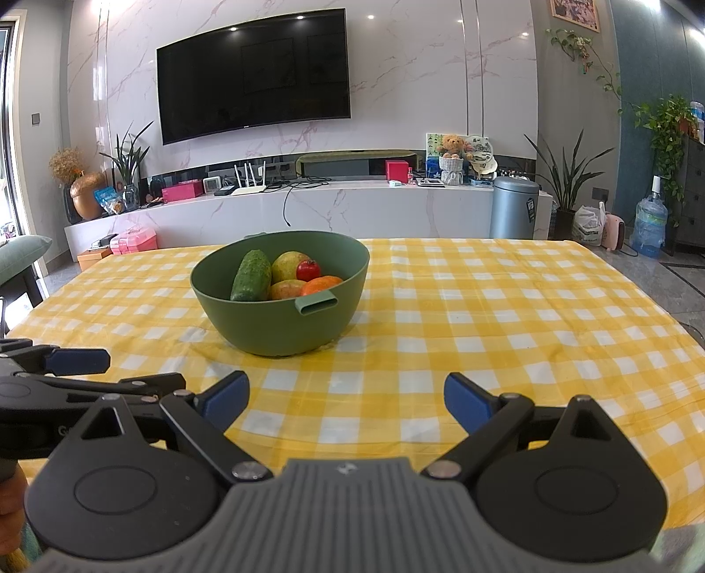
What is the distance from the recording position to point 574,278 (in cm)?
45.1

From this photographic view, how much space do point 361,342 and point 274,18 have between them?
77.21 inches

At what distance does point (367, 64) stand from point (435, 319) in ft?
5.926

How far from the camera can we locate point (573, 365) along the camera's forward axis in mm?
281

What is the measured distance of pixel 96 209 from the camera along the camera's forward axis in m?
1.845

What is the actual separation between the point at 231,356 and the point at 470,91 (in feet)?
6.541

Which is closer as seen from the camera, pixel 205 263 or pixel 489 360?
pixel 489 360

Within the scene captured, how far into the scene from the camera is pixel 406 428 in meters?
0.244

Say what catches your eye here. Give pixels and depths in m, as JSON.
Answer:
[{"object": "yellow-green mango", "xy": [290, 264], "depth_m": 0.390}]

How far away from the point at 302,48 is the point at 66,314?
69.18 inches

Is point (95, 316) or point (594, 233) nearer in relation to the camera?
point (95, 316)

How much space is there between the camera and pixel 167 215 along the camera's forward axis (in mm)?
1802

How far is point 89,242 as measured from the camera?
191.8cm

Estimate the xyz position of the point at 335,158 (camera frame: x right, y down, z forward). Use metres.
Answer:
(-0.072, -0.837, 1.884)

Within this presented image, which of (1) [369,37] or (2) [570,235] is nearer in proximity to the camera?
(1) [369,37]

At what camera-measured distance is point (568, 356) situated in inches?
11.61

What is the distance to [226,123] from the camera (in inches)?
66.17

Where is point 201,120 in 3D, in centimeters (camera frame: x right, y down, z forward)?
(-89.1, -107.9, 166.5)
